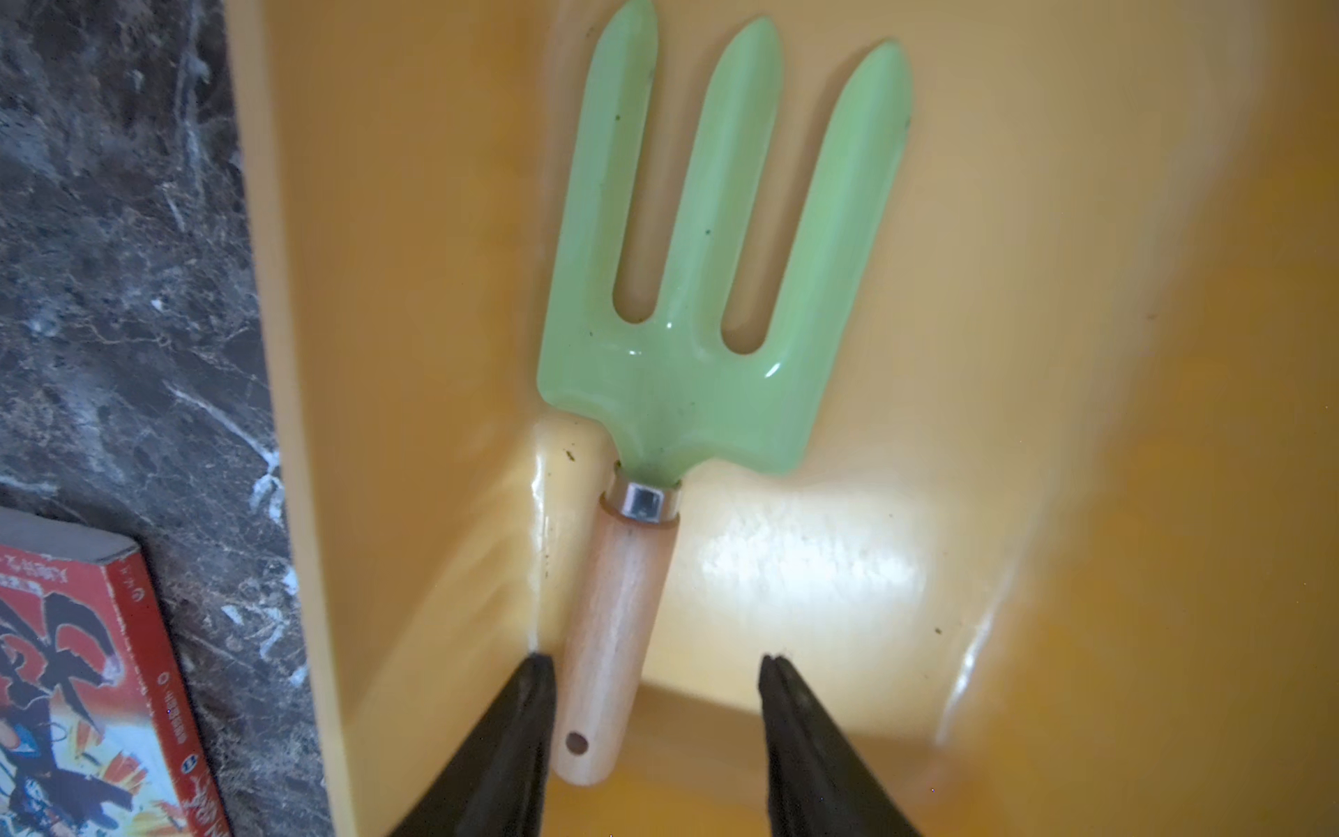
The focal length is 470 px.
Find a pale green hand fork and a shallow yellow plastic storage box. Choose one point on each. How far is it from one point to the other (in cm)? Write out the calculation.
Pale green hand fork: at (690, 402), depth ~ 12.1 cm
Shallow yellow plastic storage box: at (1034, 568), depth ~ 12.0 cm
Difference in the image plane ~ 9.7 cm
Depth difference = 12.1 - 12.0 = 0.1 cm
Distance = sqrt(difference in the image plane**2 + depth difference**2) = sqrt(9.7**2 + 0.1**2) = 9.7 cm
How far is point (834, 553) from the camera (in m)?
0.130
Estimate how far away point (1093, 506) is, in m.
0.113
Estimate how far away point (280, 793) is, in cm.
21.9
